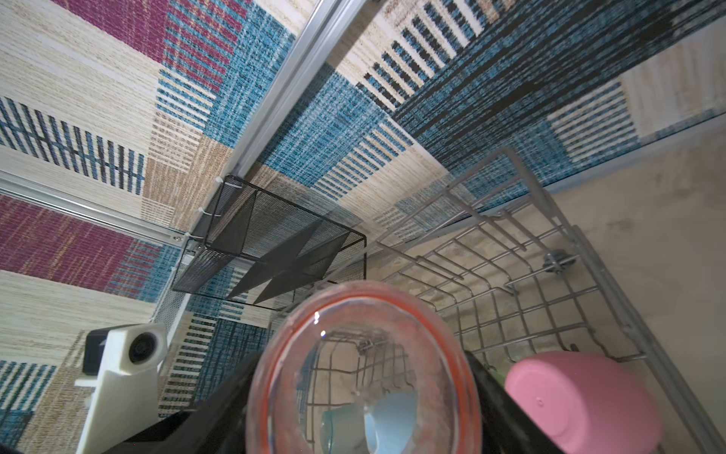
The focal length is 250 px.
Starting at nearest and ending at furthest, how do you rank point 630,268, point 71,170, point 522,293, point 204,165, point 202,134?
point 630,268 < point 522,293 < point 202,134 < point 204,165 < point 71,170

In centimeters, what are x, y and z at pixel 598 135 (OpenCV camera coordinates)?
(31.9, -11.0, 33.9)

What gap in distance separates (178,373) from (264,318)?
0.777 ft

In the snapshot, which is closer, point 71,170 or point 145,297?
point 71,170

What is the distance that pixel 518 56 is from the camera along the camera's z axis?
0.28 metres

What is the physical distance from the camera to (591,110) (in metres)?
0.31

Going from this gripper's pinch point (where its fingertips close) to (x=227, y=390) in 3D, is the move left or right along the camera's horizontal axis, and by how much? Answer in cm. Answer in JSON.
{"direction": "left", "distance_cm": 3.7}

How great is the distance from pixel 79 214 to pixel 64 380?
1.076 feet

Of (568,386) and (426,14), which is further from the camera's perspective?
(426,14)

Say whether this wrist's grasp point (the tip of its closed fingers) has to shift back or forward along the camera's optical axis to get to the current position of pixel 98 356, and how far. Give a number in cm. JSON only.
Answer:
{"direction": "forward", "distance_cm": 9.2}

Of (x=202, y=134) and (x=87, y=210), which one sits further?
(x=87, y=210)

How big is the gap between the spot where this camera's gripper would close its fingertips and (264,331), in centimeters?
78.6

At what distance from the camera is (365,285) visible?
0.08m

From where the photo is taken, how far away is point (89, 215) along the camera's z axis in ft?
1.96

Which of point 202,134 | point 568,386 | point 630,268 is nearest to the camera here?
point 568,386

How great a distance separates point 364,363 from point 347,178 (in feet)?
1.31

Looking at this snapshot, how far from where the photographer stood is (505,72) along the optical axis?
29.0 cm

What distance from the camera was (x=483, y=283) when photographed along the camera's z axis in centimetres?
41.5

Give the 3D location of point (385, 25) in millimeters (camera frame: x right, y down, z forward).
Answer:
(27, -191, 262)

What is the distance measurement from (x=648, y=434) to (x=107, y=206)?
92.7cm

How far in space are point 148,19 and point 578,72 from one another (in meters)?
0.47

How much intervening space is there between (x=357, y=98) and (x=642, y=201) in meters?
0.37

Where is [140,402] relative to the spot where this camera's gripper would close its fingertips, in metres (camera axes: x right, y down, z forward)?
(-0.170, 0.080, 0.105)

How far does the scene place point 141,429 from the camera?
19.9cm

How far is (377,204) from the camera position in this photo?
51.9 cm

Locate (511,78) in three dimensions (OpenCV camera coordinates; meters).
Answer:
(0.176, -0.158, 0.295)

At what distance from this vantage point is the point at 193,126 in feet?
1.25
